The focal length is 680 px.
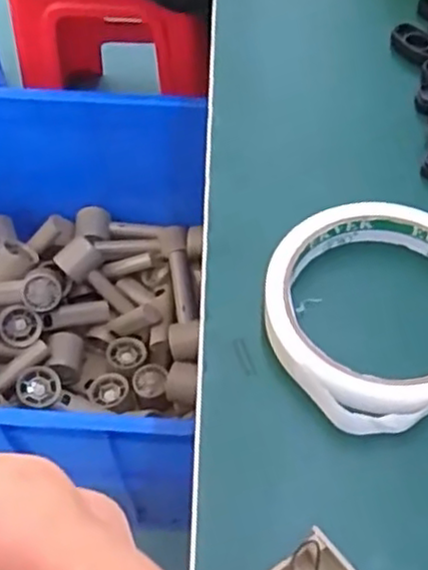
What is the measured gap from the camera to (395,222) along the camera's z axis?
0.966 feet

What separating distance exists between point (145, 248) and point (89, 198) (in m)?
0.12

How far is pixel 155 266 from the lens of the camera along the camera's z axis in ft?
3.41

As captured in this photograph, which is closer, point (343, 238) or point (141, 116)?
point (343, 238)

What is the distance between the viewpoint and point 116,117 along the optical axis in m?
0.94

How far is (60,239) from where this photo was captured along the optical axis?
1.02 m

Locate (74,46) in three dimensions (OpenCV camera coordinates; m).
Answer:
(-0.282, -0.483, 1.389)

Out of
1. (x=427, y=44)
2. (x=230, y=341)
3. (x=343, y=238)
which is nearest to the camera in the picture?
(x=230, y=341)

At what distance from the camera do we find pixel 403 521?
0.24 m

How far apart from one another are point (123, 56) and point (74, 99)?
496 millimetres

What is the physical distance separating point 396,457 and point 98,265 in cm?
81.3

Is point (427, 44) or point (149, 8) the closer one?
point (427, 44)

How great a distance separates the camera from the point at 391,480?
0.25 m

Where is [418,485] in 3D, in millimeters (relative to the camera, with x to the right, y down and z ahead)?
(75, 74, 250)

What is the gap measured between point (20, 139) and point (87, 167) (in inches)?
3.98

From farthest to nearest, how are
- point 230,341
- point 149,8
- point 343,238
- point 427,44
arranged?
point 149,8
point 427,44
point 343,238
point 230,341

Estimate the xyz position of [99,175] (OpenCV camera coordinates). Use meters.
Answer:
(-0.170, -0.163, 1.021)

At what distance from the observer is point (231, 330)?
280 mm

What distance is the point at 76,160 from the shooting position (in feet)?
3.30

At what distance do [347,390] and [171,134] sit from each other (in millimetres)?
748

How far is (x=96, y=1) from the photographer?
3.086 feet

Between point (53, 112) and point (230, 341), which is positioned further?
point (53, 112)

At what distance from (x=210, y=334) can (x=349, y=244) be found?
0.08 meters
